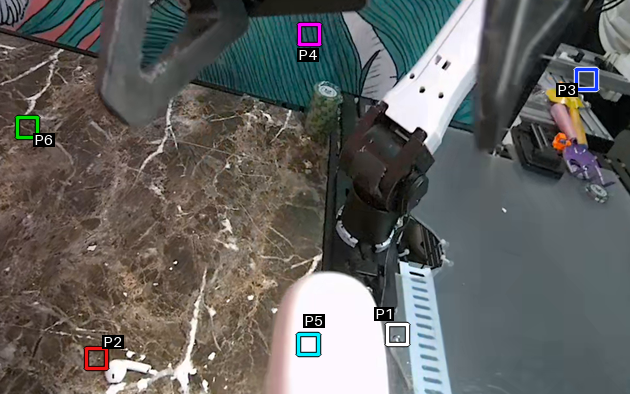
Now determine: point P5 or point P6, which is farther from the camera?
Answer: Point P6.
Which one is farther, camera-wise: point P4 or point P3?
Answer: Point P3.
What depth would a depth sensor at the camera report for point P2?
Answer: 36.2 centimeters.
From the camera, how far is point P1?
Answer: 44.5 centimeters.
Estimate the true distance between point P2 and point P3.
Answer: 120.1 centimeters.
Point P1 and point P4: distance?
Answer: 46.3 centimeters.
